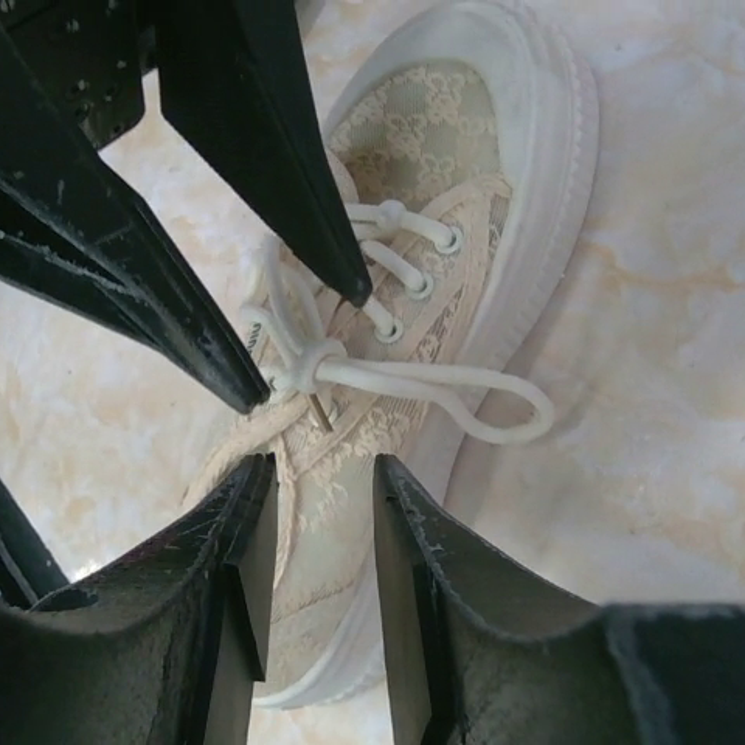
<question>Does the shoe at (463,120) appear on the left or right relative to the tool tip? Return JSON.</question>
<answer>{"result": "right"}</answer>
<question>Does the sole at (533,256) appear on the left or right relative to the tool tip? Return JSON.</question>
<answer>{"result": "right"}</answer>
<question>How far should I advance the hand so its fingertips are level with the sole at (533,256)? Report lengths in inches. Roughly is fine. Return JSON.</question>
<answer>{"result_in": 3}</answer>
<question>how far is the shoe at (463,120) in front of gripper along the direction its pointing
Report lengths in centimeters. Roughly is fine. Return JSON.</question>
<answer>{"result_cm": 12}</answer>
